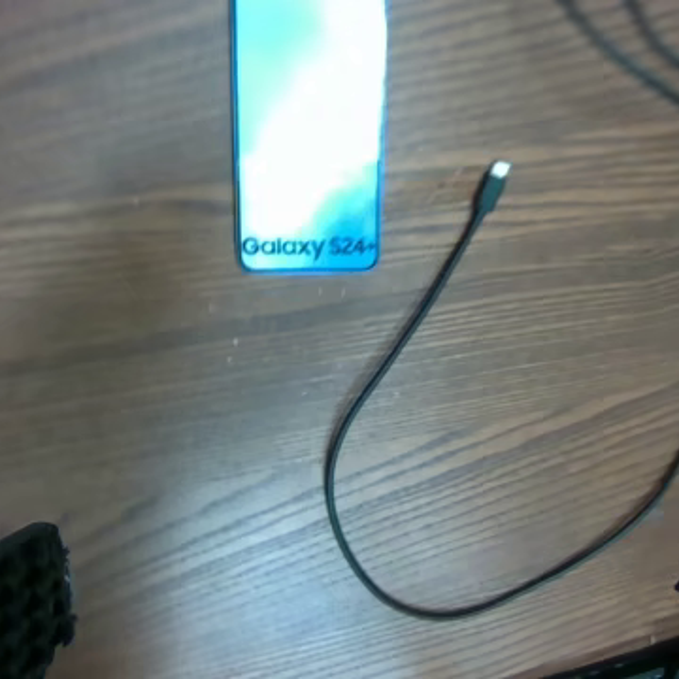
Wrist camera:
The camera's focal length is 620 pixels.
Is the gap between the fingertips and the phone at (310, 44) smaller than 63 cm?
Yes
